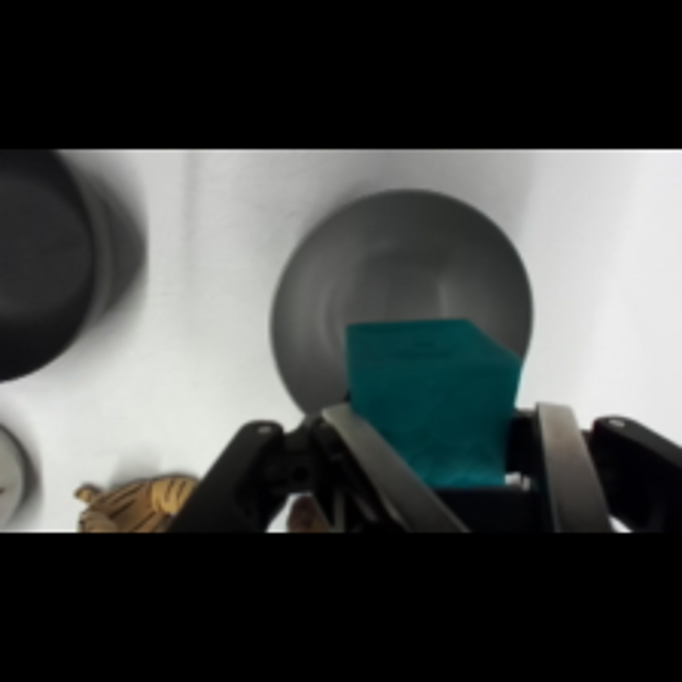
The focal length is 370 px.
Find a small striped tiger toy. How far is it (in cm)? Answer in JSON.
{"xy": [147, 506], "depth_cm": 30.5}
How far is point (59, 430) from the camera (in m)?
0.314
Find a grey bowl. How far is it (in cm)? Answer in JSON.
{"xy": [391, 257], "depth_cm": 28.9}
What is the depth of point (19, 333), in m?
0.284
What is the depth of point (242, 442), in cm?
10.1
